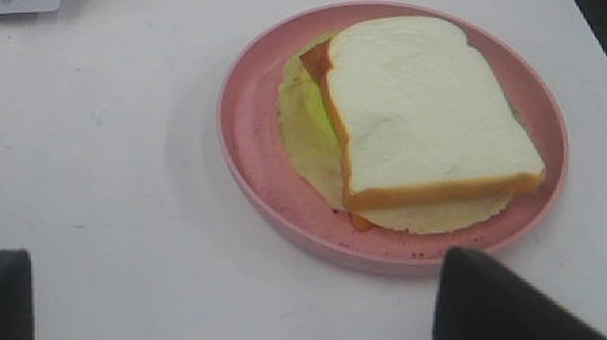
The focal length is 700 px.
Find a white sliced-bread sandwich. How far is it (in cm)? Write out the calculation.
Pixel: (429, 131)
Endpoints: (337, 138), (501, 90)
Apparent span = √((501 - 337)² + (138 - 90)²) = 171 px
True span ≈ 10.4 cm
Depth = focal length · true span / apparent span = 700 · 10.4 / 171 = 42.6 cm
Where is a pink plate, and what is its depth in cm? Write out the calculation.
Pixel: (281, 194)
Endpoints: (221, 138), (565, 138)
Apparent span = 565 - 221 = 344 px
True span ≈ 20.7 cm
Depth = focal length · true span / apparent span = 700 · 20.7 / 344 = 42.1 cm
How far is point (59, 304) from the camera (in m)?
0.387
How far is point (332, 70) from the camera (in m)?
0.431
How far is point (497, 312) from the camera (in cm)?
9.8
